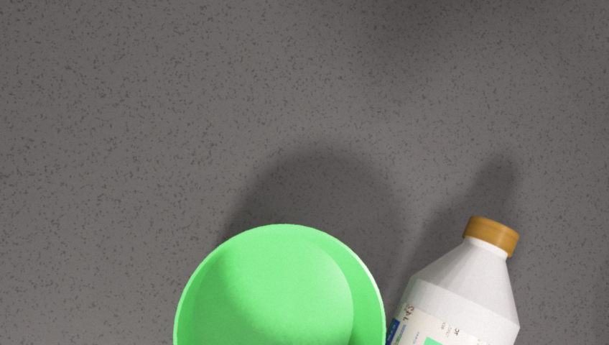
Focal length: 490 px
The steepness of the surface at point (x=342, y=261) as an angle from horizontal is 80 deg.
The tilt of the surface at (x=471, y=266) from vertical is 43 deg.
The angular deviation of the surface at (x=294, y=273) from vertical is 90 deg.
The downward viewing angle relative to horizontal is 80 deg.
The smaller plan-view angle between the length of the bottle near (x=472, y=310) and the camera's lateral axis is 64 deg.
